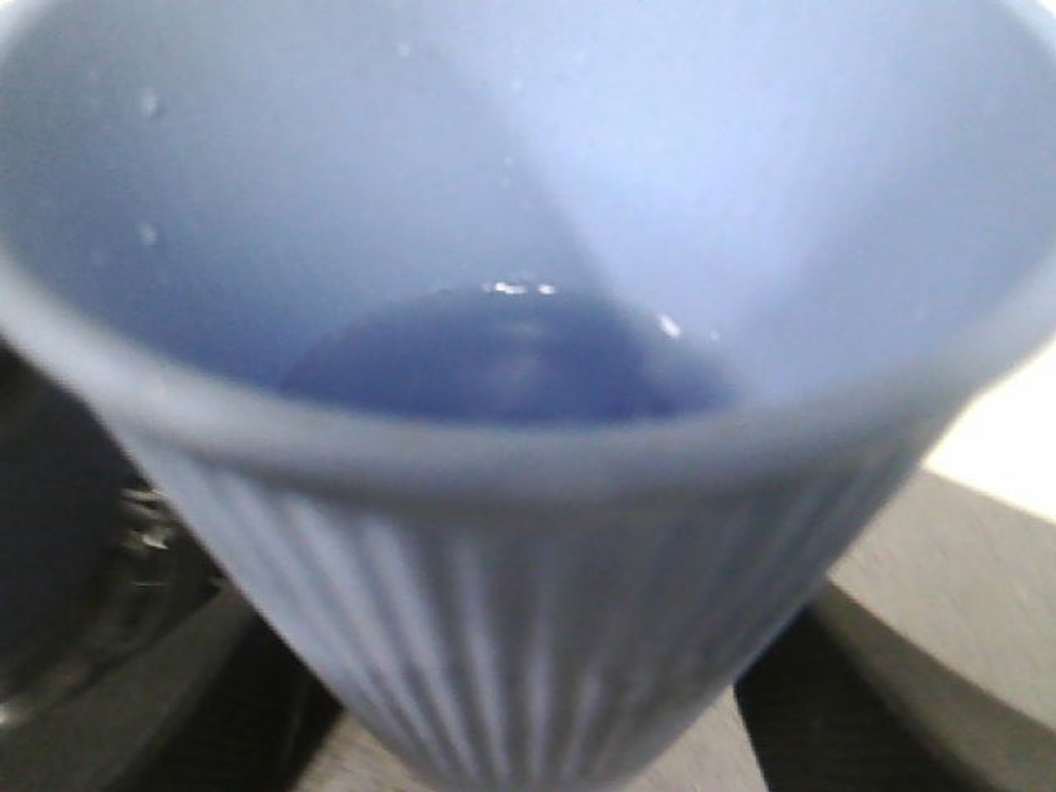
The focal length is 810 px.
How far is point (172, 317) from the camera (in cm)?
8.9
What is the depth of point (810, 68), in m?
0.09
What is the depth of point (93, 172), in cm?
7.6
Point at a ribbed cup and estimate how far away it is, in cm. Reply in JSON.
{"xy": [513, 497], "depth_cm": 5.0}
